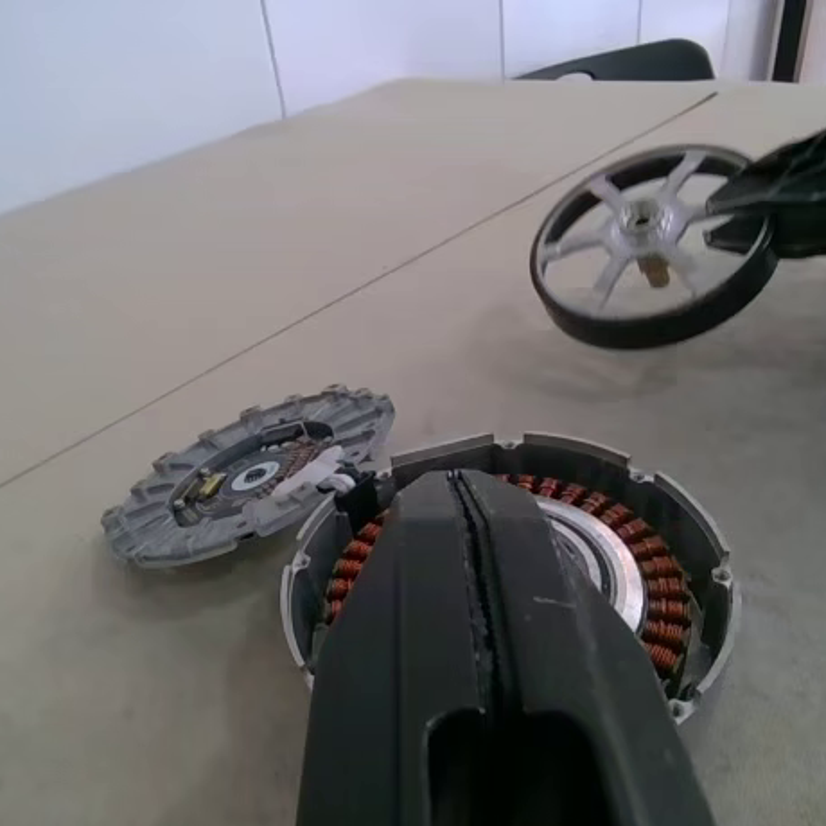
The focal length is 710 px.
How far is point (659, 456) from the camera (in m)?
0.19
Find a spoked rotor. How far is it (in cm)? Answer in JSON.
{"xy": [647, 207], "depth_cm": 22.5}
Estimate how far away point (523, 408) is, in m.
0.22
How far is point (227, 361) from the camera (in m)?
0.28
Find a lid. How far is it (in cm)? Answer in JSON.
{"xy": [252, 480], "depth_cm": 19.5}
